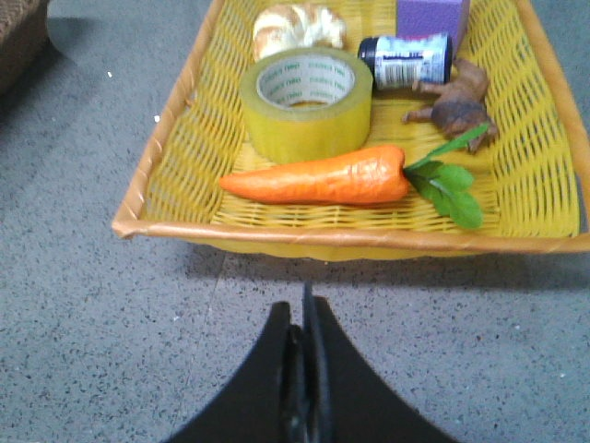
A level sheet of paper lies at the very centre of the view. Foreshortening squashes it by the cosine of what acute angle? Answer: approx. 39°
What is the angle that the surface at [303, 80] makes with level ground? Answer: approx. 87°
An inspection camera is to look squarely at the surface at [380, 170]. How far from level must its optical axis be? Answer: approx. 65°
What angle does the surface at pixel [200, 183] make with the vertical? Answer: approx. 35°
